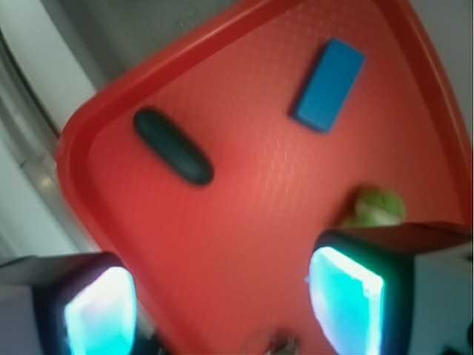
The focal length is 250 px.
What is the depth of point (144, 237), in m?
0.20
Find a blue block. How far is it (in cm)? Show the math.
Position in the image: (335, 75)
Edge pixels: (309, 125), (349, 46)
Apparent size = sqrt((349 - 309)^2 + (125 - 46)^2) = 89 px
True size ≈ 6.4 cm
Depth = focal length * true size / apparent size = 250 * 6.4 / 89 = 18.0 cm
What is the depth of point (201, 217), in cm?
19.5
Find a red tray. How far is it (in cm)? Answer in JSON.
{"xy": [216, 254], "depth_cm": 20.0}
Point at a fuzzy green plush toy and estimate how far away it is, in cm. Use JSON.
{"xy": [379, 207], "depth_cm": 16.7}
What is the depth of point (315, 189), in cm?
19.4
